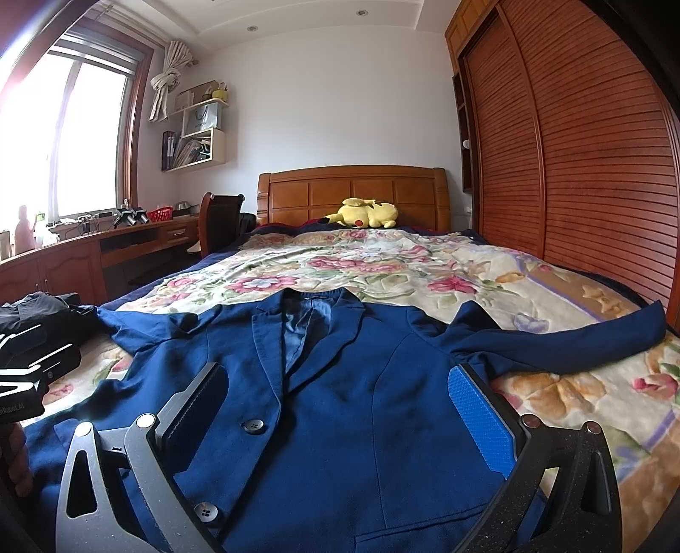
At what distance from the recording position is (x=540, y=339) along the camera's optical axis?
25.9cm

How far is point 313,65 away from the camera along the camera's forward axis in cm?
155.2

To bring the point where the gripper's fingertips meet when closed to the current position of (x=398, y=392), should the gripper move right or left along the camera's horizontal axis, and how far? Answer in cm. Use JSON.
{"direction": "right", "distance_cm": 6.2}

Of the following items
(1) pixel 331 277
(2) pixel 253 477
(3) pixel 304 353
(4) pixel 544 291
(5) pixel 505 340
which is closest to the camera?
(2) pixel 253 477

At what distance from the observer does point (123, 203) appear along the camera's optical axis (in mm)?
1347

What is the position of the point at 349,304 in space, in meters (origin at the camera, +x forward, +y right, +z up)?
(0.456, 0.019, -0.026)

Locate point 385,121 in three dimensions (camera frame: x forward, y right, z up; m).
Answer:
(1.666, 0.356, 1.277)

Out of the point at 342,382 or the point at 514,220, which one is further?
the point at 514,220

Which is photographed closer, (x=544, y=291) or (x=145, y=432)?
(x=145, y=432)

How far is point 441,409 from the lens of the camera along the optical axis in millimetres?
218

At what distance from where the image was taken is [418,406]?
0.229 meters

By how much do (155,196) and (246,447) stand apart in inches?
86.44

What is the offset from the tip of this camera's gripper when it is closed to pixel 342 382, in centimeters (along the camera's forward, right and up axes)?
(15.4, 0.4, -6.8)

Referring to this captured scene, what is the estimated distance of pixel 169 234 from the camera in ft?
4.673

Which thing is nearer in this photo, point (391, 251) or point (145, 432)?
point (145, 432)

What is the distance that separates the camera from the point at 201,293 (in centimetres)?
61.6

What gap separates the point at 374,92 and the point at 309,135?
0.628 m

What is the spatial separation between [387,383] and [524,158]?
1.198 meters

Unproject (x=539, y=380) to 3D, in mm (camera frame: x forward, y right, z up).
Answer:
(231, 243, -109)

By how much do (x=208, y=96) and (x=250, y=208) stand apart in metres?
1.121

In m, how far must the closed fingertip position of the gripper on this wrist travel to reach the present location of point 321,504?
0.106

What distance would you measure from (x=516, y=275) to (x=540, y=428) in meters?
0.674

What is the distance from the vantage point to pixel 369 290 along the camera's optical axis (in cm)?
61.8

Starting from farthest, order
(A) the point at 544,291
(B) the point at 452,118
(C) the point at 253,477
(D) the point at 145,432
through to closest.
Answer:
(B) the point at 452,118
(A) the point at 544,291
(C) the point at 253,477
(D) the point at 145,432

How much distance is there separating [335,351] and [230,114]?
7.458ft

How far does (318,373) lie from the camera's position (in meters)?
0.303

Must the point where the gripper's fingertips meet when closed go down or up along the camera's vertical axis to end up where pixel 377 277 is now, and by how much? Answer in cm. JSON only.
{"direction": "up", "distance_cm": 7.0}
